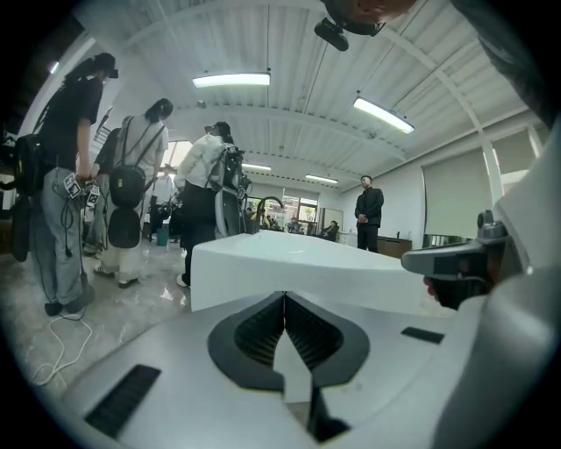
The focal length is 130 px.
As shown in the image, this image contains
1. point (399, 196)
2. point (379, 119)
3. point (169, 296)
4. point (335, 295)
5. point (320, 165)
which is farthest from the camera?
point (320, 165)

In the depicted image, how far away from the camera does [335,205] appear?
16.463 ft

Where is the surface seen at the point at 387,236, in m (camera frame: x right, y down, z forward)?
(2.928, 0.329, 3.125)

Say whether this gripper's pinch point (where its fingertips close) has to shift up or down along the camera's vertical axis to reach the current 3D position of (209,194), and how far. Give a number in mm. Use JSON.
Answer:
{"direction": "up", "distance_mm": 285}

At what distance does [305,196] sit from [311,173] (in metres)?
0.935

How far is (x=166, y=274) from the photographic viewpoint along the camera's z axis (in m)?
1.032

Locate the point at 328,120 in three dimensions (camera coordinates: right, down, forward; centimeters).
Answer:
(92.9, -211.1, 218.7)

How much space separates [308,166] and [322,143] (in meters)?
1.211

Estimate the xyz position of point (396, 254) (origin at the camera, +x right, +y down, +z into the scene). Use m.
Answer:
(2.504, 0.662, 2.326)

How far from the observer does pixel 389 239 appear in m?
2.536

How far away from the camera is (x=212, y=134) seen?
1.002m

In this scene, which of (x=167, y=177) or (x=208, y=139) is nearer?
(x=208, y=139)

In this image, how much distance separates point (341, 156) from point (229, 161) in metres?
3.598

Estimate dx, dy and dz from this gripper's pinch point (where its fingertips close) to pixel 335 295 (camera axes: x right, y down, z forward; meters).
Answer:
(0.086, 0.072, 0.100)

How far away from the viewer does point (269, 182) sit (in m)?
4.798

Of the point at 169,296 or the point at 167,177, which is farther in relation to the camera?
the point at 167,177

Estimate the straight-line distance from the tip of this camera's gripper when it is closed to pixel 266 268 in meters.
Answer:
0.121

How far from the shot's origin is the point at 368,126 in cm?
206.9

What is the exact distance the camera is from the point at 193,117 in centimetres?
218.8

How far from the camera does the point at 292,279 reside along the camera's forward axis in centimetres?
20.8

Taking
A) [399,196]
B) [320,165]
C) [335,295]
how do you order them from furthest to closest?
[320,165] → [399,196] → [335,295]

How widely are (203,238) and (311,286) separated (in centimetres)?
97.6

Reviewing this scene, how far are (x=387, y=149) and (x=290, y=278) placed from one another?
3.647 meters

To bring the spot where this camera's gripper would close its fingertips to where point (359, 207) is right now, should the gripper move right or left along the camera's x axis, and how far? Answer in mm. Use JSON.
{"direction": "right", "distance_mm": 1306}

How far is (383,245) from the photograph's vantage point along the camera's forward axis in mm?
2663

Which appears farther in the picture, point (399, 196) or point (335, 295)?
point (399, 196)

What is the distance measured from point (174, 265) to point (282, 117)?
9.993 ft
